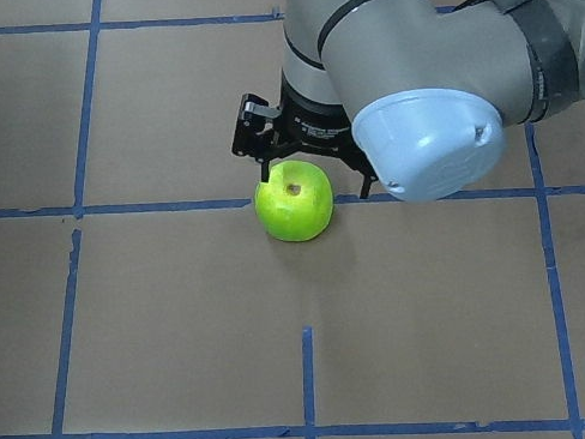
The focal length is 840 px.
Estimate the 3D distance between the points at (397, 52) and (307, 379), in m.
0.421
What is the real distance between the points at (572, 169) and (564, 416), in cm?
25.9
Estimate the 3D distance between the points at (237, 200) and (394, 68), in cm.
44.1
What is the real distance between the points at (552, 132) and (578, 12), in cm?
44.9
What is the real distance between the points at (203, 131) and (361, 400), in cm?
33.9
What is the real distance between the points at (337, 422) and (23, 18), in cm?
60.1
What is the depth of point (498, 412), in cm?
78.5
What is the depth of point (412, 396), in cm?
79.5
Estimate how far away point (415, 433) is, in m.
0.776
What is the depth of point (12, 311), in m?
0.854
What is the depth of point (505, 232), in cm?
85.9
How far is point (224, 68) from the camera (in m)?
0.954
